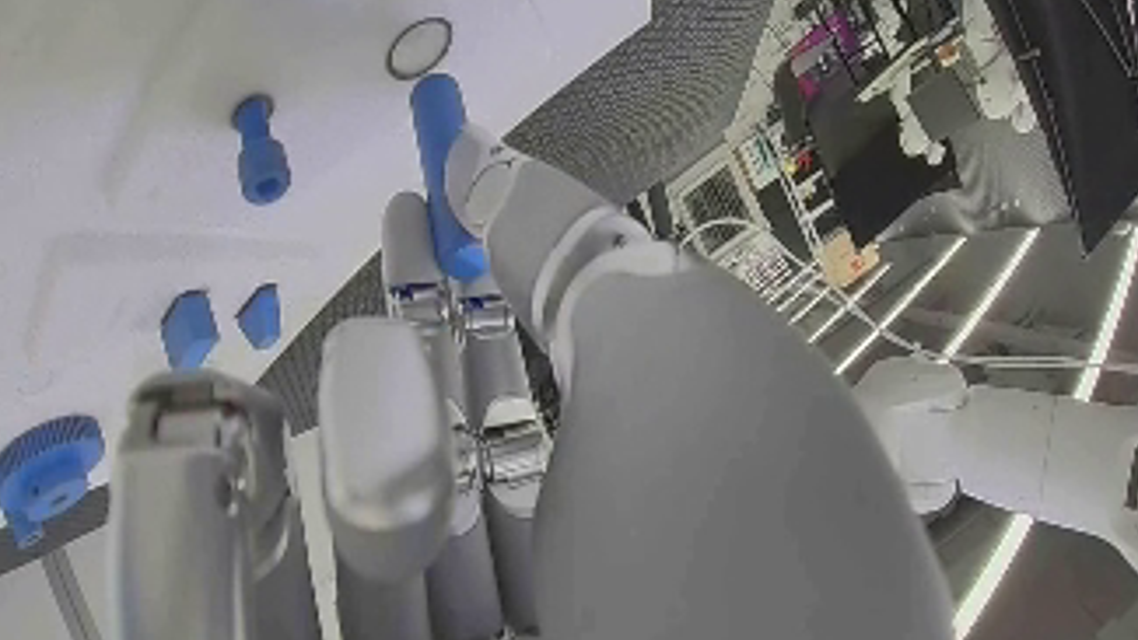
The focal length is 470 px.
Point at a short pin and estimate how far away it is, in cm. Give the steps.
Location: (264, 145)
Opposite edges: (255, 95), (267, 203)
Size in the image = √((267 − 255)² + (203 − 95)²) = 109 px
Actual size ≈ 2.5 cm
Depth = focal length × actual size / size in the image = 470 × 2.5 / 109 = 10.8 cm
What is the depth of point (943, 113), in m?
1.880
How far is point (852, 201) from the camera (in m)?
2.525
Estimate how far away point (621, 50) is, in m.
0.234
